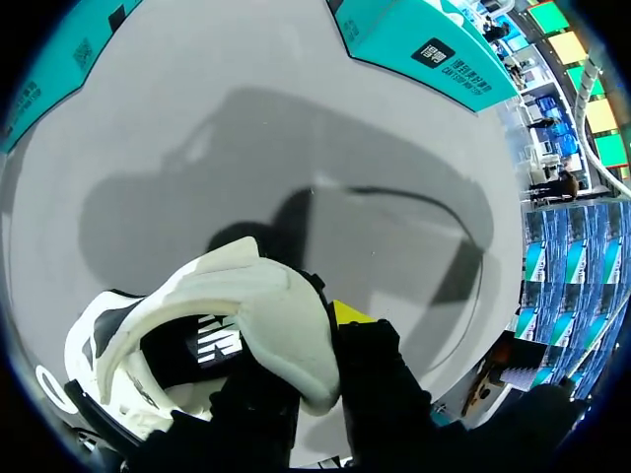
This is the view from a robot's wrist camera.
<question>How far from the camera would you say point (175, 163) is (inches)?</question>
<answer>I'd say 5.8in.</answer>
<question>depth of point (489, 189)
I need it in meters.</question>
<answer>Roughly 0.328m from the viewpoint.</answer>
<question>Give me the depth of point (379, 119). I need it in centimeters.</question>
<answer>Point (379, 119) sits about 22.4cm away.</answer>
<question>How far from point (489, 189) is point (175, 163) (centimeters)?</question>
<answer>Around 52.5cm.</answer>
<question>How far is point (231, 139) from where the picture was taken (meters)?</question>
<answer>0.166m.</answer>
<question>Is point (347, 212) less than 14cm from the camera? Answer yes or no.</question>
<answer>no</answer>
